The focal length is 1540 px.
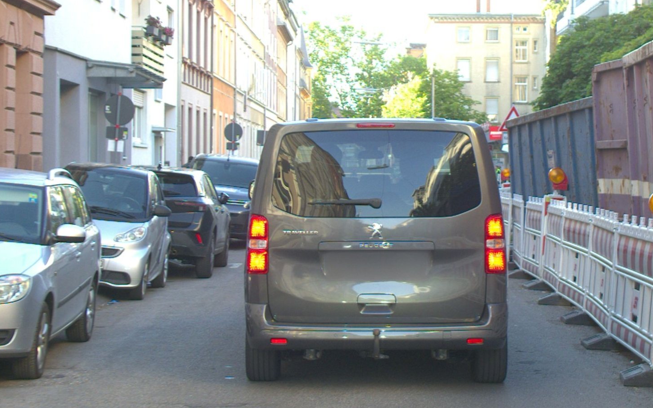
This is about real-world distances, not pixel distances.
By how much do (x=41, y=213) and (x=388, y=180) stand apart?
154 inches

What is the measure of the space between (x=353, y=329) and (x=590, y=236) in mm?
6974

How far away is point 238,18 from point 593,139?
4475cm

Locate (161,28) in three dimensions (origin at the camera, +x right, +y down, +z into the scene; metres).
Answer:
(-4.10, -4.34, 38.30)

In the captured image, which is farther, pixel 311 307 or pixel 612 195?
pixel 612 195

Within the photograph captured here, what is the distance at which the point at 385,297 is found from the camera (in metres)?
10.1

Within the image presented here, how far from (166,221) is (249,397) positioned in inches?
333

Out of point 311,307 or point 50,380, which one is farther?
point 50,380

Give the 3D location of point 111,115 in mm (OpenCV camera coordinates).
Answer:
(-4487, -1837, 32163)

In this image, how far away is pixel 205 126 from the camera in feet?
173

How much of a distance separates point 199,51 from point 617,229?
3714cm

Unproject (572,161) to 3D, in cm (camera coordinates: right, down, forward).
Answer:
(323, -55, 2034)

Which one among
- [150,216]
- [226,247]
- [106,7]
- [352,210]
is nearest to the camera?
[352,210]

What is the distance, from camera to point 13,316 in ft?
35.4

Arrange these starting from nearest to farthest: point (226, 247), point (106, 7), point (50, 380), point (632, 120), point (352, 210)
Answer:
point (352, 210) → point (50, 380) → point (632, 120) → point (226, 247) → point (106, 7)

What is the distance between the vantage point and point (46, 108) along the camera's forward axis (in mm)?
25638

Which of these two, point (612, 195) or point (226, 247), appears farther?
point (226, 247)

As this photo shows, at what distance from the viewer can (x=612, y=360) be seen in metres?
12.8

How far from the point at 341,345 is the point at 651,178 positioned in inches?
228

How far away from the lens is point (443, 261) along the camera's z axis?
398 inches

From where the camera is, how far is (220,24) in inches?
2250

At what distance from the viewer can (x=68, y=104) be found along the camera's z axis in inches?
1056

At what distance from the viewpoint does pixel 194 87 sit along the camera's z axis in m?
48.5
